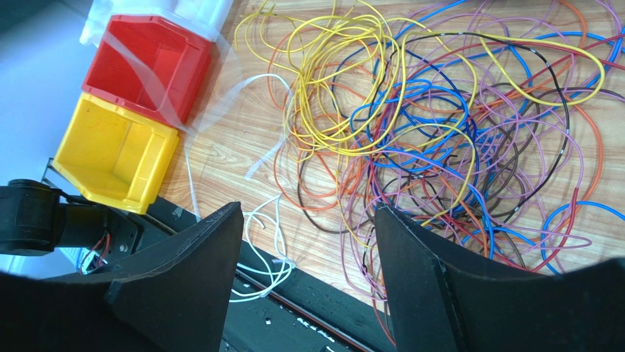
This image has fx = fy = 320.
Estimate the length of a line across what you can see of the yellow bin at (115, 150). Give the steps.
Actual size ≈ 12.1 cm
Edge pixels: (95, 201), (132, 111)
Size in the image = √((132 − 95)² + (201 − 111)²) = 97 px
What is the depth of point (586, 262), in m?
0.20
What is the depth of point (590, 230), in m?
0.20
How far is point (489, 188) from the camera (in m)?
0.23
